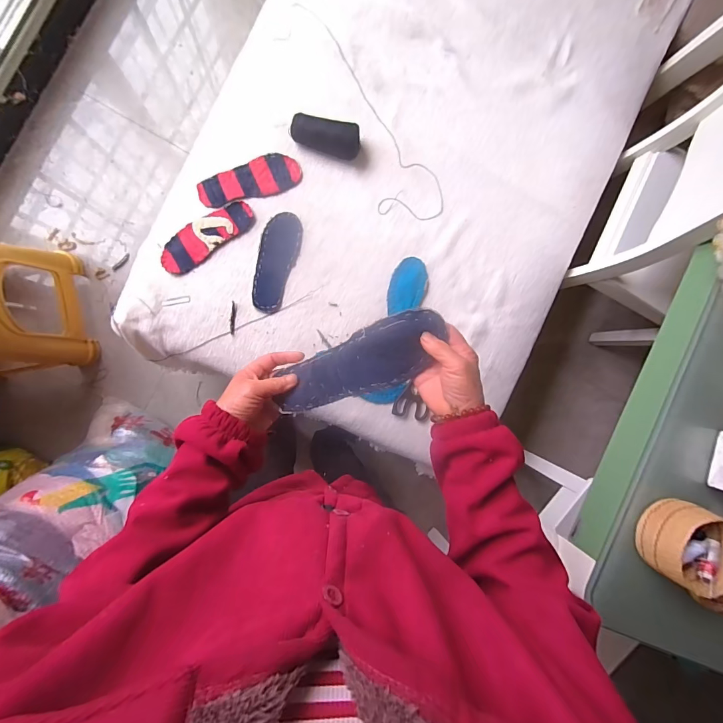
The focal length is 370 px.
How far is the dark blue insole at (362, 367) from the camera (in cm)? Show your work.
Opposite edges: (279, 397), (448, 335)
True size ≈ 21.8 cm
Size in the image = √((448 - 279)² + (397 - 335)²) = 180 px
Depth = focal length × true size / size in the image = 370 × 21.8 / 180 = 44.8 cm
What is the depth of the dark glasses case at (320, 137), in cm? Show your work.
Opposite edges: (289, 130), (360, 144)
True size ≈ 15.6 cm
Size in the image = √((360 - 289)² + (144 - 130)²) = 72 px
Depth = focal length × true size / size in the image = 370 × 15.6 / 72 = 80.2 cm
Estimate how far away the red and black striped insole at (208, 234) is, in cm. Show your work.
Opposite edges: (162, 267), (249, 206)
True size ≈ 22.7 cm
Size in the image = √((249 - 162)² + (267 - 206)²) = 106 px
Depth = focal length × true size / size in the image = 370 × 22.7 / 106 = 79.2 cm
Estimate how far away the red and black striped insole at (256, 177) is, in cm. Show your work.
Opposite edges: (198, 197), (300, 166)
True size ≈ 23.0 cm
Size in the image = √((300 - 198)² + (197 - 166)²) = 107 px
Depth = focal length × true size / size in the image = 370 × 23.0 / 107 = 79.5 cm
